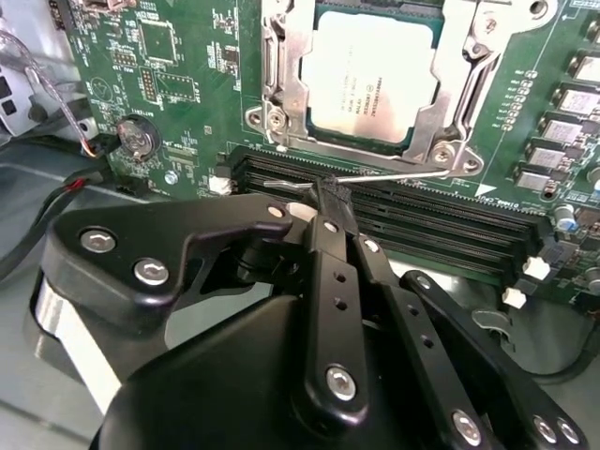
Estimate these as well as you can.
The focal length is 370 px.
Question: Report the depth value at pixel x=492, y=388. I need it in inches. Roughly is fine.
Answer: roughly 4 in

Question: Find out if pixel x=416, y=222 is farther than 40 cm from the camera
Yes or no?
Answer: no

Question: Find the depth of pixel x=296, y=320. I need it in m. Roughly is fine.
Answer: roughly 0.08 m

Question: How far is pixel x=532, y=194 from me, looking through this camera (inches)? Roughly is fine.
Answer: roughly 6 in

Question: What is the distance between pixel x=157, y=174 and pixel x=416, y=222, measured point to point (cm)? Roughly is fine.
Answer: roughly 14 cm

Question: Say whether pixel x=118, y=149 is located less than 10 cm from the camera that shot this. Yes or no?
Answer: no

